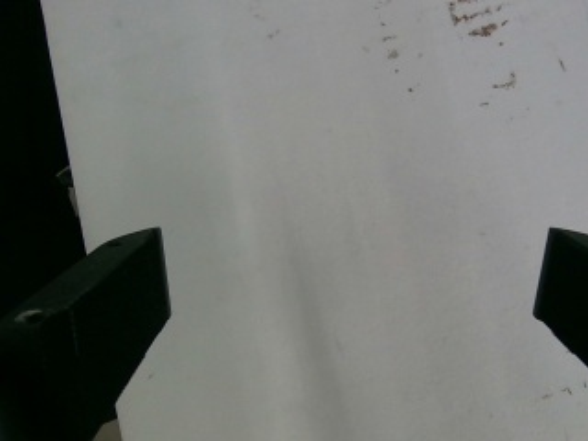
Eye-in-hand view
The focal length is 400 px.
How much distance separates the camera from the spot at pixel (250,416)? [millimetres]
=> 198 millimetres
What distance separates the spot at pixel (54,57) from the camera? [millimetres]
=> 229 millimetres
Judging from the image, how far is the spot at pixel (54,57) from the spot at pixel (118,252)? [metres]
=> 0.200 metres
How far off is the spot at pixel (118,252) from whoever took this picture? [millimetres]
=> 84 millimetres
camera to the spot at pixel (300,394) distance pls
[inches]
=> 7.8 inches
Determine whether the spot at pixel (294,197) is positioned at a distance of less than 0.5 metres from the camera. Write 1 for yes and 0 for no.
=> 1
